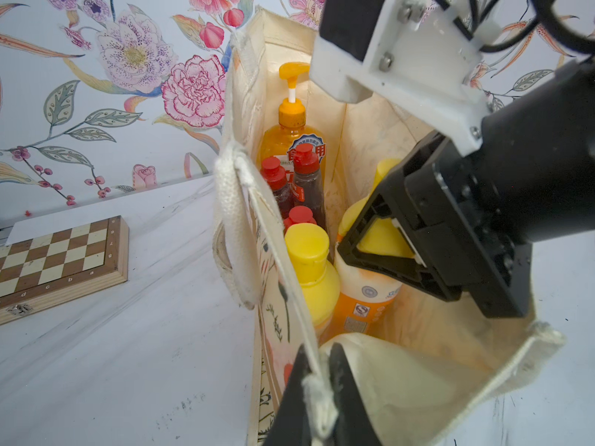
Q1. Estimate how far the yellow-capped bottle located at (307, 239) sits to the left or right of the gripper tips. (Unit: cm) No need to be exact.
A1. left: 1 centimetre

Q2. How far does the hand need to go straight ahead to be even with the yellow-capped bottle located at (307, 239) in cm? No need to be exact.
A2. 6 centimetres

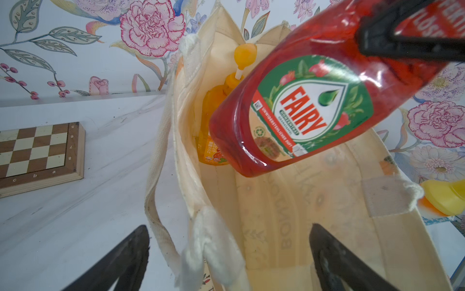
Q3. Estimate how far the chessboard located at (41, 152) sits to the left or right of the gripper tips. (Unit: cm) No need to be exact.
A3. left: 36 centimetres

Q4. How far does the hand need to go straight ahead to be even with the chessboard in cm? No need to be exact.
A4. 21 centimetres

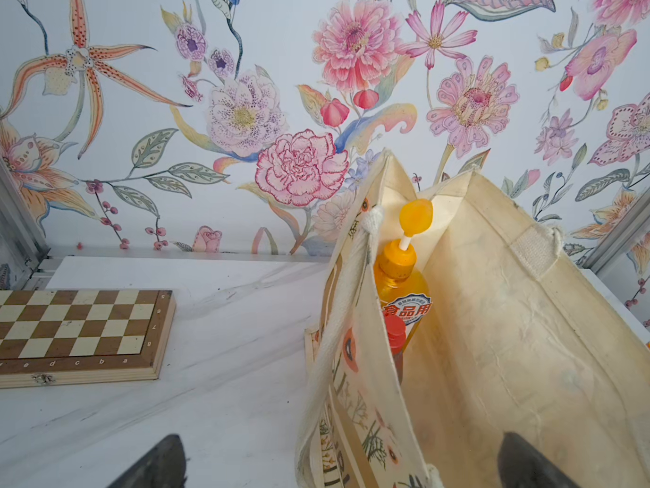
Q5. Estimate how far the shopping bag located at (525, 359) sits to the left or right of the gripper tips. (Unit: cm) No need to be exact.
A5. right: 16 centimetres

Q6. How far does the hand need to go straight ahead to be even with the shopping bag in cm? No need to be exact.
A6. 15 centimetres

